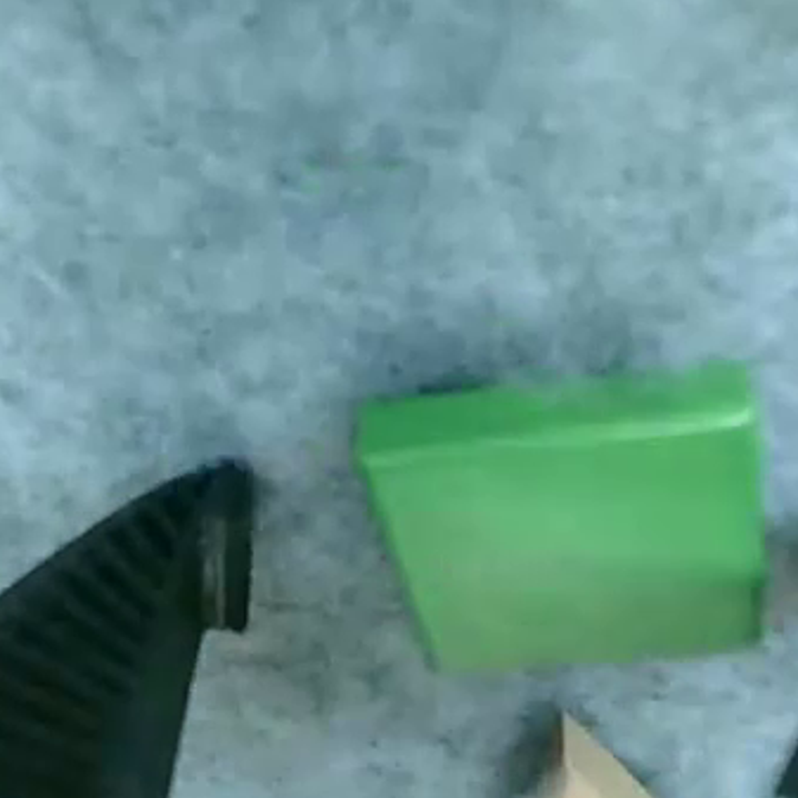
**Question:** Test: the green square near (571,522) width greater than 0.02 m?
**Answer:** Yes

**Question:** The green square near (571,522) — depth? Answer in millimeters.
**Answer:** 100 mm

